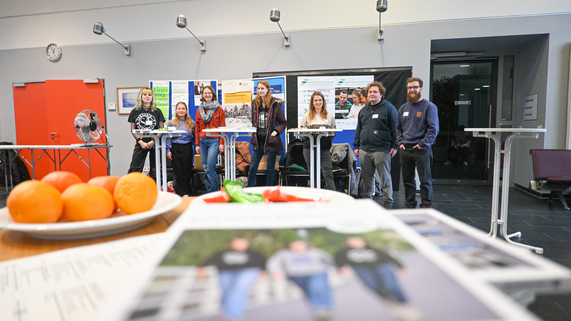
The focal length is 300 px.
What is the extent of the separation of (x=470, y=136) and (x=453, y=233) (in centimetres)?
644

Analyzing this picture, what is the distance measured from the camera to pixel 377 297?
20cm

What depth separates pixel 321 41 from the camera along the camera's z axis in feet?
17.1

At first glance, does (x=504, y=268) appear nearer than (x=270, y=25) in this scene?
Yes

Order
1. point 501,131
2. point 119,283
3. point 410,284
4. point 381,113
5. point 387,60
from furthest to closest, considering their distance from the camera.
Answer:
point 387,60 > point 381,113 > point 501,131 > point 119,283 > point 410,284

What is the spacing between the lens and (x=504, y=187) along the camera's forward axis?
8.55 ft

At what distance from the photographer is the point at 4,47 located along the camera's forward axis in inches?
248

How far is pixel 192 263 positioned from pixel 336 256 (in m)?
0.12

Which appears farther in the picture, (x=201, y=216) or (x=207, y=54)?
(x=207, y=54)

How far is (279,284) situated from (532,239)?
3.48 m

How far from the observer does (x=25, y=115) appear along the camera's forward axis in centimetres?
630

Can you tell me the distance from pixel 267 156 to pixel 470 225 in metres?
2.63

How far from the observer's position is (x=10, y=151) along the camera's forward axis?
571cm

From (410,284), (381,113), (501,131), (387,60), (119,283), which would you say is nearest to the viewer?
(410,284)

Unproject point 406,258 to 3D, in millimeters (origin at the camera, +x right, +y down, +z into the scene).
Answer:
(101, 82, 255)

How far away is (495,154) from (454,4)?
11.4ft

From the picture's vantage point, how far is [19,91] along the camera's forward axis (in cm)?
625

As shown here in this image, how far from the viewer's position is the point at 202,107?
4395 millimetres

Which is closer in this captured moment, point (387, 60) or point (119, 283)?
point (119, 283)

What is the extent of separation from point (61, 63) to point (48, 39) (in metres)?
0.62

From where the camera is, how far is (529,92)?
516 centimetres

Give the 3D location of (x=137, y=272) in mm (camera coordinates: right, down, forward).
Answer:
(-108, 82, 224)

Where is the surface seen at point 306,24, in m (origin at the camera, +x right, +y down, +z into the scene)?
(0.36, -2.35, 5.28)
